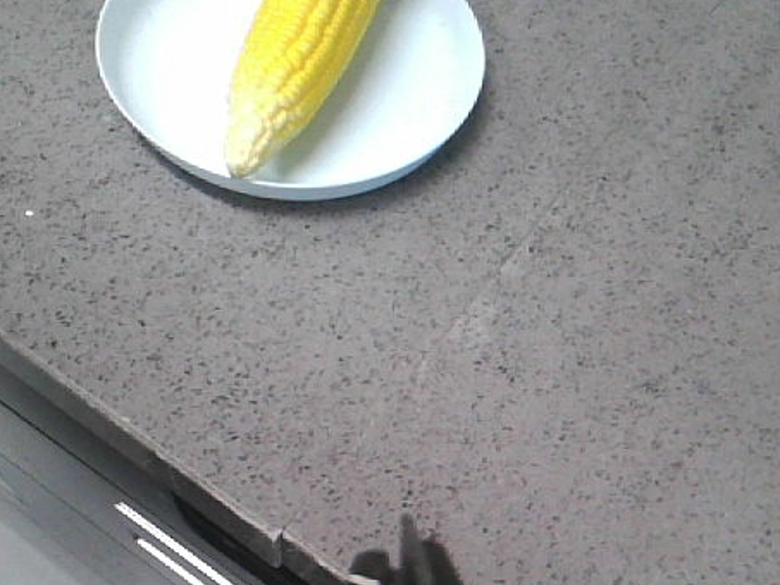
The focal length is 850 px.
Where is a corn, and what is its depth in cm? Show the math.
Location: (303, 38)
Endpoints: (243, 49), (328, 92)
Size in the image = sqrt((328 - 243)**2 + (92 - 49)**2) = 95 px
True size ~ 4.0 cm
Distance = focal length * true size / size in the image = 850 * 4.0 / 95 = 35.8 cm
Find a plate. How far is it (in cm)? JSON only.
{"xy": [166, 40], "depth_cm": 42.2}
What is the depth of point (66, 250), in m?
0.362
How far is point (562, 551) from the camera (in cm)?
32.1
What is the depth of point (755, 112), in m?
0.449
